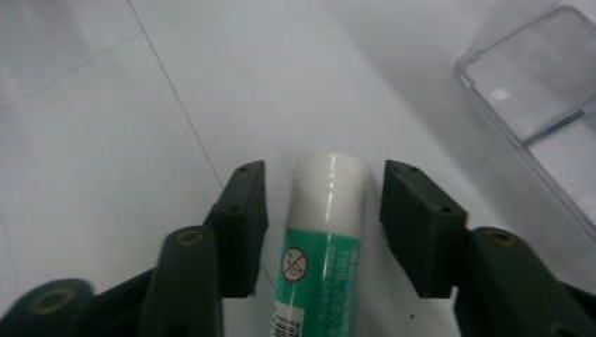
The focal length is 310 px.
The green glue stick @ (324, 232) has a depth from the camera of 9.0cm.
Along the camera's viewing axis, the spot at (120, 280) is 12.0cm out.
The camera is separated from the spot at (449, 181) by 11.4cm.
